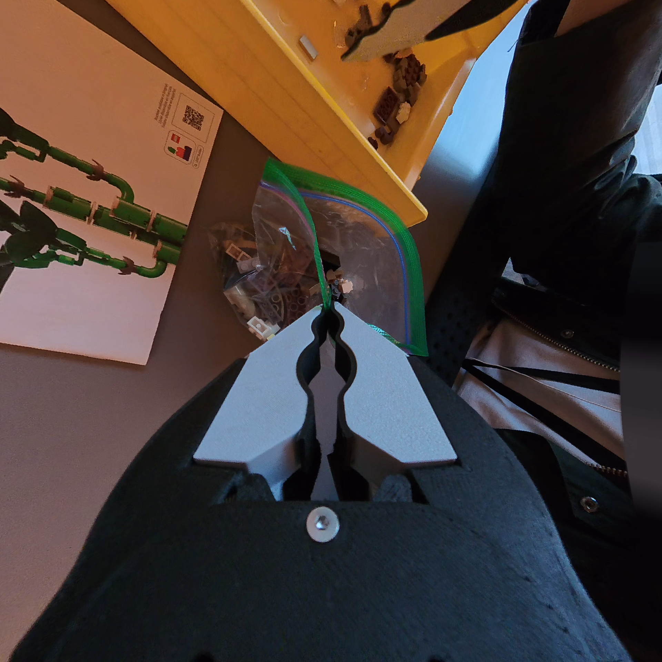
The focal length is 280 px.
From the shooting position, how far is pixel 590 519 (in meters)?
0.237

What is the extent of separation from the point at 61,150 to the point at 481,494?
0.865 feet

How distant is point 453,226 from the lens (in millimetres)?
360

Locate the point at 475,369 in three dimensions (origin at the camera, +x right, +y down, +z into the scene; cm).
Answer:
(19.9, 5.4, 38.4)

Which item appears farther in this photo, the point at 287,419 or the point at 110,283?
the point at 110,283

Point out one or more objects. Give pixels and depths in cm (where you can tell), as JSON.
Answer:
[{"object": "grey bench", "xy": [71, 412], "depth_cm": 18.7}, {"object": "clear plastic bag", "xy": [358, 250]}]

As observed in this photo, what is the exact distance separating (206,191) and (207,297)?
0.079 meters

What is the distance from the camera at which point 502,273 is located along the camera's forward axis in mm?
397

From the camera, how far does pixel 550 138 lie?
0.258 m

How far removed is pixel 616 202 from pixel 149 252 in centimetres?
45.5

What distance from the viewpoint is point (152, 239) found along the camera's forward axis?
0.196m

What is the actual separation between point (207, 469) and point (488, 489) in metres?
0.062

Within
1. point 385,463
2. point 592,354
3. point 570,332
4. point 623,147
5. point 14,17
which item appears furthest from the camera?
point 570,332

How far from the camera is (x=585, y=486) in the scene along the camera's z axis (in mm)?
249

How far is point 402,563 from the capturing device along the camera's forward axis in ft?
0.149

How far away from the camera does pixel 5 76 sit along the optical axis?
0.496 feet

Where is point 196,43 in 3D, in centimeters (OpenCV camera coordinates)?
(-7.7, -16.4, 15.9)

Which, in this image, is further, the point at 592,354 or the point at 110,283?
the point at 592,354
